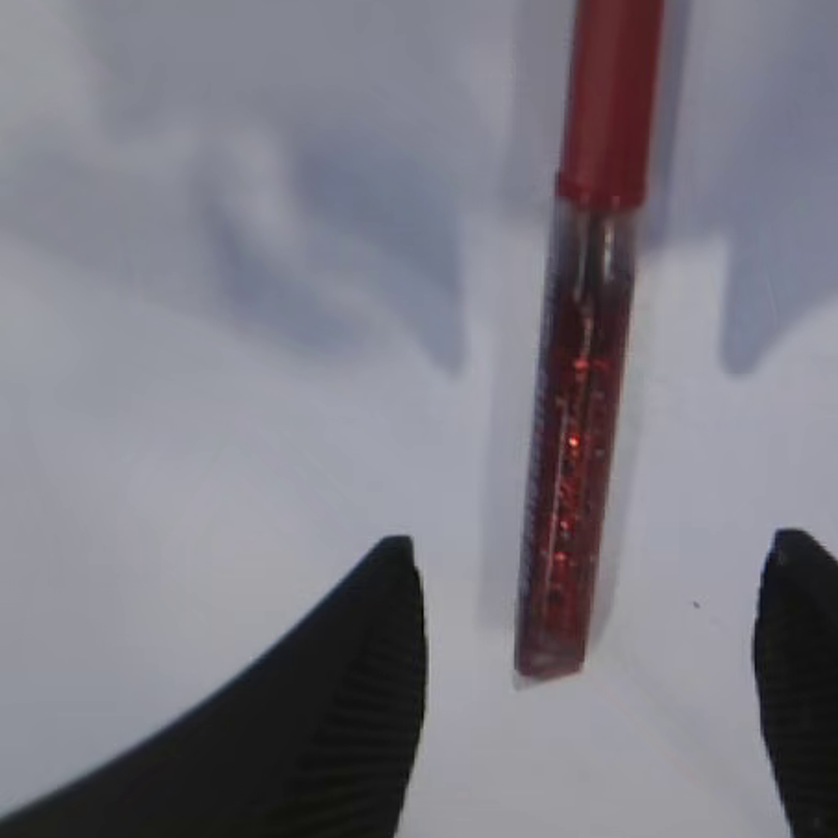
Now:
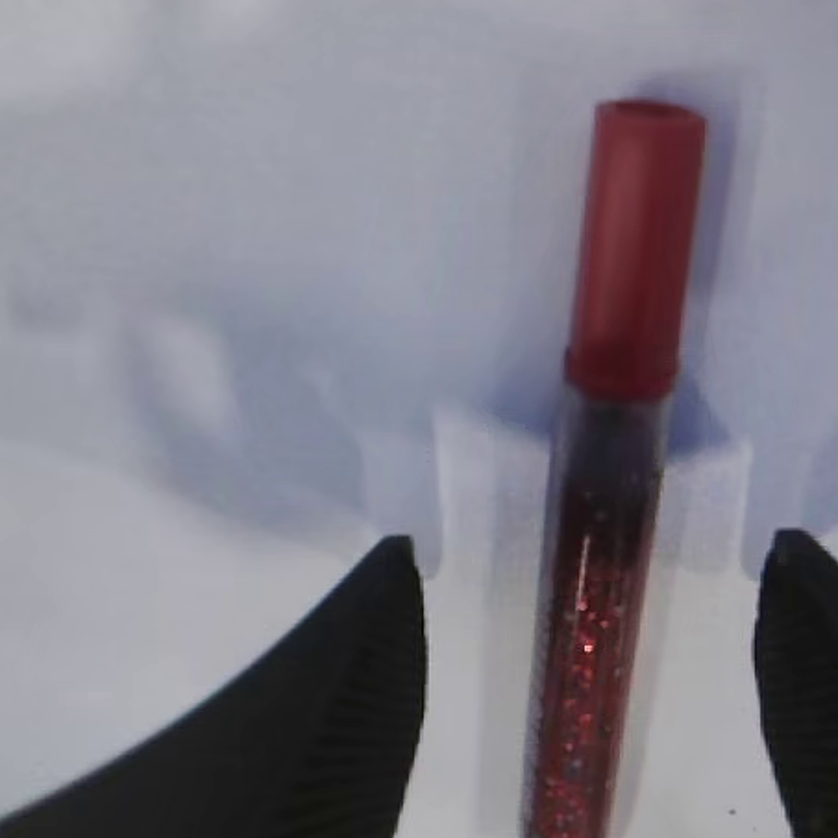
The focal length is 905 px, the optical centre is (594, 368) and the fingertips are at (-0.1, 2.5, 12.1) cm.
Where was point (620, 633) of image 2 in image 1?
[601, 416]
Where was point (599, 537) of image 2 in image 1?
[585, 327]
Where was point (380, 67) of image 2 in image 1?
out of view
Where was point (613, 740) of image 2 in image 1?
[596, 515]
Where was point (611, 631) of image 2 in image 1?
[594, 415]
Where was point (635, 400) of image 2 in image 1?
[613, 210]
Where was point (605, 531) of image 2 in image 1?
[589, 326]
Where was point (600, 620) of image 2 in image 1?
[584, 406]
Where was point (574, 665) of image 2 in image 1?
[563, 446]
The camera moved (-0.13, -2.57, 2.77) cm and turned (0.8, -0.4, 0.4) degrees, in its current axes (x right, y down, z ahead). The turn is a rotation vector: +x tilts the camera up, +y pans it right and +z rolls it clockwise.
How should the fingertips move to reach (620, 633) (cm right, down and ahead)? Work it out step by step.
In image 1: (601, 416)
Lens distortion: small
Without the rotation = (601, 416) rotated by (-0.8, 0.4, -0.4) degrees = (608, 429)
Parallax in y = 429 - 633 = -204 px
Pixels from centre = 429 - 368 = 61 px
Depth = (focal length * move down - pixels from centre * move ahead) / parallax = (905 * (-2.57) - 61 * 2.77) / (-204) = (-2325.85 - 168.97) / (-204) = -2494.82 / (-204) = 12.2 cm
Right of the camera = (x - centre x) * depth / focal length = (620 - 594) * 12.2 / 905 = 0.4 cm
Down from the camera = (y - centre y) * depth / focal length = (633 - 368) * 12.2 / 905 = 3.6 cm
From the fingertips = (right, down, depth) - fingertips = (0.4, 3.6, 12.2) - (-0.1, 2.5, 12.1) = (0.5, 1.1, 0.1) cm
Is that point where the fingertips would close? maybe
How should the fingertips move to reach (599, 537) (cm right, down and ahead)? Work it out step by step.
In image 1: (585, 327)
Lens distortion: small
Without the rotation = (585, 327) rotated by (-0.8, 0.4, -0.4) degrees = (591, 340)
Parallax in y = 340 - 537 = -197 px
Pixels from centre = 340 - 368 = -28 px
Depth = (focal length * move down - pixels from centre * move ahead) / parallax = (905 * (-2.57) - (-28) * 2.77) / (-197) = (-2325.85 - (-77.56)) / (-197) = -2248.29 / (-197) = 11.4 cm
Right of the camera = (x - centre x) * depth / focal length = (599 - 594) * 11.4 / 905 = 0.1 cm
Down from the camera = (y - centre y) * depth / focal length = (537 - 368) * 11.4 / 905 = 2.1 cm
From the fingertips = (right, down, depth) - fingertips = (0.1, 2.1, 11.4) - (-0.1, 2.5, 12.1) = (0.2, -0.4, -0.7) cm
Is that point where the fingertips would close? yes
